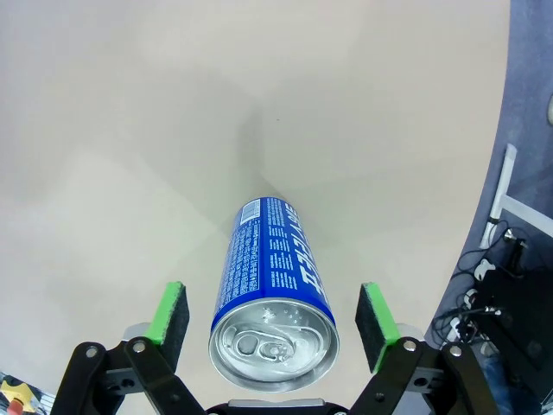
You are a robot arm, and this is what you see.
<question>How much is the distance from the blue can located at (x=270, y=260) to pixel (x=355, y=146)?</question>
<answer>Roughly 5.1 inches</answer>
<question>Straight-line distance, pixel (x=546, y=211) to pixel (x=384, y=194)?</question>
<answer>Roughly 68.5 inches</answer>
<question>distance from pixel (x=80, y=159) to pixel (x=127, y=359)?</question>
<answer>Roughly 7.6 inches</answer>
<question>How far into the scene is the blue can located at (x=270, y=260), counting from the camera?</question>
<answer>Roughly 5.4 inches</answer>
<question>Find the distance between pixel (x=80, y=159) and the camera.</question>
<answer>Roughly 8.4 inches</answer>
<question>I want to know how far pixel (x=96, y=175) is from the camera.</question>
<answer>Roughly 8.6 inches</answer>
